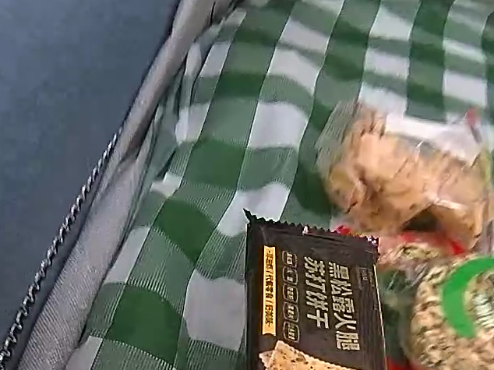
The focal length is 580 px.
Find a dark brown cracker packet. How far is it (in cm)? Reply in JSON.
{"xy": [312, 292], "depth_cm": 16.0}
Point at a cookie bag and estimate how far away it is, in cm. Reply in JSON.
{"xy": [394, 172], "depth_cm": 27.3}
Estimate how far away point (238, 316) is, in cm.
24.5
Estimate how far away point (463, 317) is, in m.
0.232
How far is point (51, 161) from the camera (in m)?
0.189
